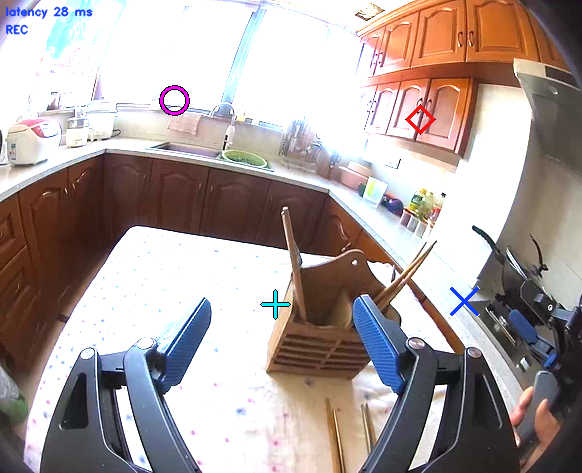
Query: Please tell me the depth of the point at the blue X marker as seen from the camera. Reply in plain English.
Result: Looks like 50.7 centimetres.
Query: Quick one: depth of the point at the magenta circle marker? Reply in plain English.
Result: It's about 152.5 centimetres away.
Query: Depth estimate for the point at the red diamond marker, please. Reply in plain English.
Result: Approximately 91.2 centimetres.
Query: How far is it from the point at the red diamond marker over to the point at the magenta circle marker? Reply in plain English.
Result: Close to 186.7 centimetres.
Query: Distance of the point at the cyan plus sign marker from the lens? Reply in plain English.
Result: Estimated at 41.1 centimetres.
